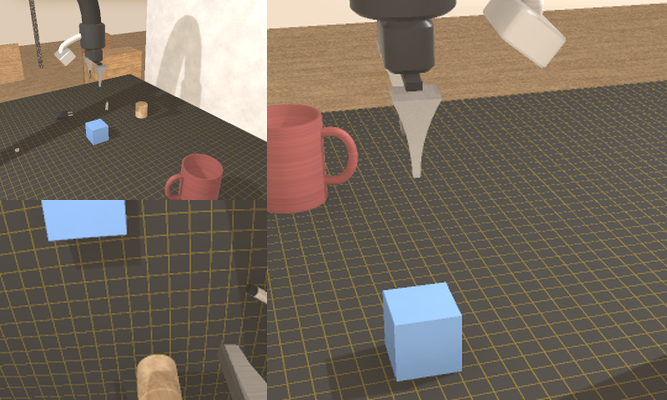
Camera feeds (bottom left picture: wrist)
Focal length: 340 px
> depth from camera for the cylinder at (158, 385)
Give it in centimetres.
About 29.7 centimetres.
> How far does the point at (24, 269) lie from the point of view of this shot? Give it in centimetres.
About 27.3 centimetres.
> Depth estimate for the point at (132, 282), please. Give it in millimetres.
About 286 millimetres.
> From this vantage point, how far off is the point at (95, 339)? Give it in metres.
About 0.319 metres.
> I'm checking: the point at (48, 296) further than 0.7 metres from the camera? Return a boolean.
False
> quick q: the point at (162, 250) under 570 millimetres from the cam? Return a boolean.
True
